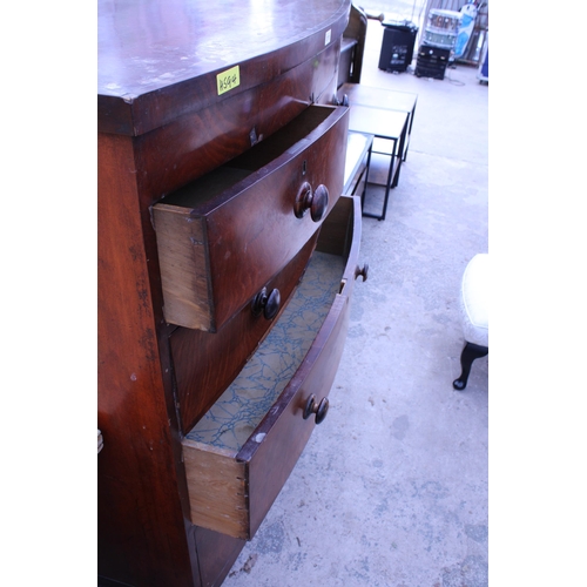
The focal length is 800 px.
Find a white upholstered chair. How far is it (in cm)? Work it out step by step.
Position in the image: (474, 315)
Endpoints: (463, 389), (479, 254)
Span in the image = sqrt((479 - 463)^2 + (389 - 254)^2) = 136 px
Physical span ≈ 42.2 cm
Depth = focal length * physical span / span in the image = 800 * 42.2 / 136 = 248.2 cm
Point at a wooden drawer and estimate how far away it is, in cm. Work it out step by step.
Position in the image: (275, 391)
Endpoints: (209, 527), (359, 201)
Span in the image = sqrt((359 - 209)^2 + (527 - 201)^2) = 359 px
Physical span ≈ 65.6 cm
Depth = focal length * physical span / span in the image = 800 * 65.6 / 359 = 146.2 cm
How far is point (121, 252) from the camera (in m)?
1.166
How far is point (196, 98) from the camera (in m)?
1.113
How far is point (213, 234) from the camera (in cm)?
113.7
